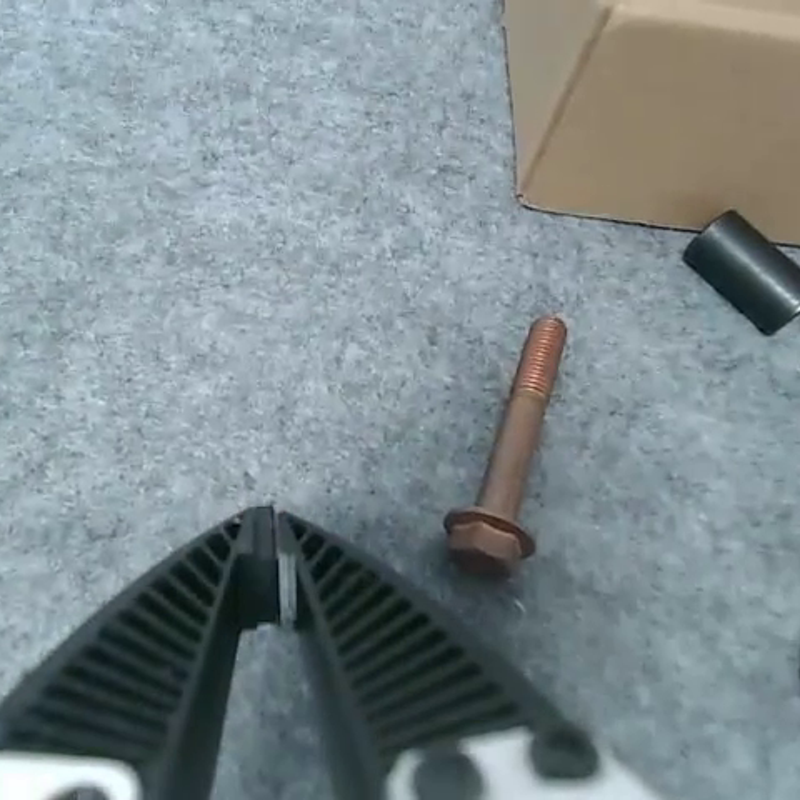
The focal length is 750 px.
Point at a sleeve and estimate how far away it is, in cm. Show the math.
Position in the image: (752, 272)
Endpoints: (703, 229), (797, 314)
Apparent size = sqrt((797 - 703)**2 + (314 - 229)**2) = 127 px
Physical size ~ 3.4 cm
Distance from the camera = focal length * physical size / apparent size = 750 * 3.4 / 127 = 20.1 cm
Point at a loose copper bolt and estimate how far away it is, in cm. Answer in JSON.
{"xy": [510, 440], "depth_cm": 18.3}
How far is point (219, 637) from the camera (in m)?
0.104
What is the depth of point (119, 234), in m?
0.209
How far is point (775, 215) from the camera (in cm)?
22.3
